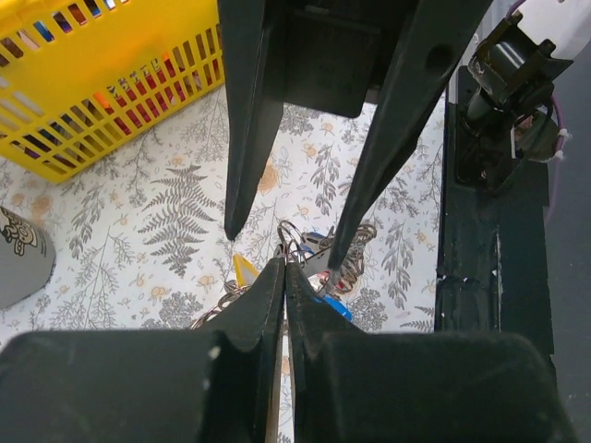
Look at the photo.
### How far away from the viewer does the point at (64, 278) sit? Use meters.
0.45 meters

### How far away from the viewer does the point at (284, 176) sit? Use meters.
0.48 meters

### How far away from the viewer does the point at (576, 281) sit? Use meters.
0.41 meters

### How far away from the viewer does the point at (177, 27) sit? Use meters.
0.41 meters

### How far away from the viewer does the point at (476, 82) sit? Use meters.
0.52 meters

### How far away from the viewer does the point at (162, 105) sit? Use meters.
0.50 meters

